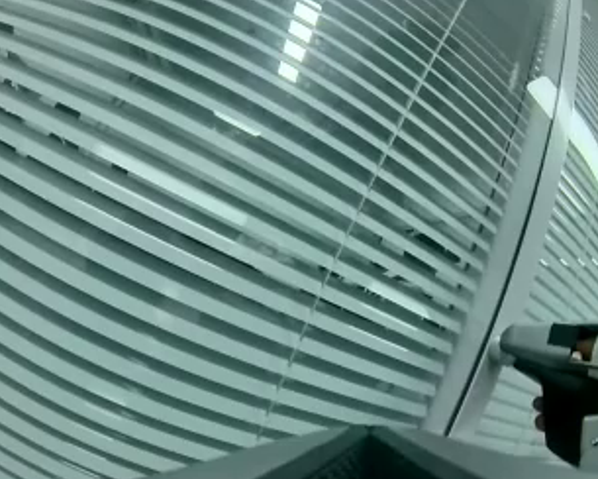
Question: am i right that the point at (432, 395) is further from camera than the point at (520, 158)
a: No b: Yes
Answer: a

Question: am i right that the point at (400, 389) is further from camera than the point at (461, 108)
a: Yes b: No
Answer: b

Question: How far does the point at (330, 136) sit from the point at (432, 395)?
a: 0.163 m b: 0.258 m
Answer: b

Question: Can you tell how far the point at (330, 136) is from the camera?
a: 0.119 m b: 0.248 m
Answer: b

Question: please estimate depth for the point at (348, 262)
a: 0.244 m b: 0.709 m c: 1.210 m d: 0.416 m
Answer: a

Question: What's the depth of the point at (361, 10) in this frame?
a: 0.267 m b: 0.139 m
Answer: a

